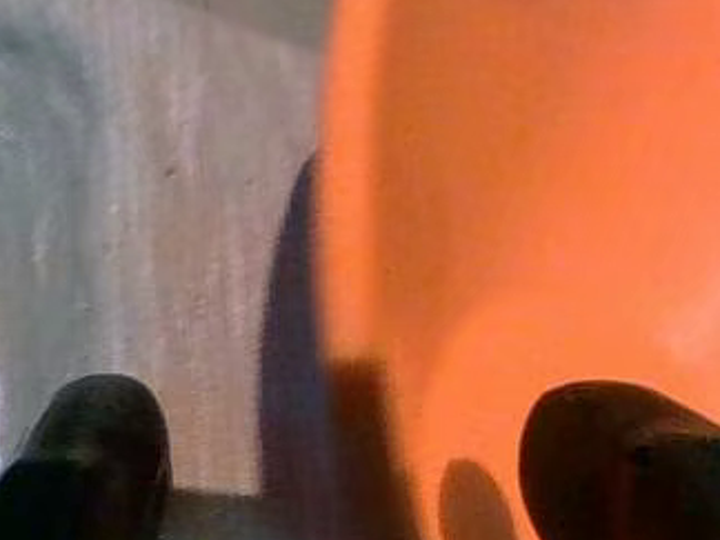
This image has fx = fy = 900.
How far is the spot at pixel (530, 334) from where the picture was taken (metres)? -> Looks like 0.148 m.
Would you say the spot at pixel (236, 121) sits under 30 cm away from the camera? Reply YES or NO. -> YES
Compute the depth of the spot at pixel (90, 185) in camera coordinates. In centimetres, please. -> 12.8 cm from the camera.
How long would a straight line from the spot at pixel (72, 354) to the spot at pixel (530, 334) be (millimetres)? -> They're about 72 mm apart.
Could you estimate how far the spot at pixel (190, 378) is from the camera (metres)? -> About 0.111 m.
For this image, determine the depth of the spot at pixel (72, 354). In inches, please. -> Close to 5.0 in.
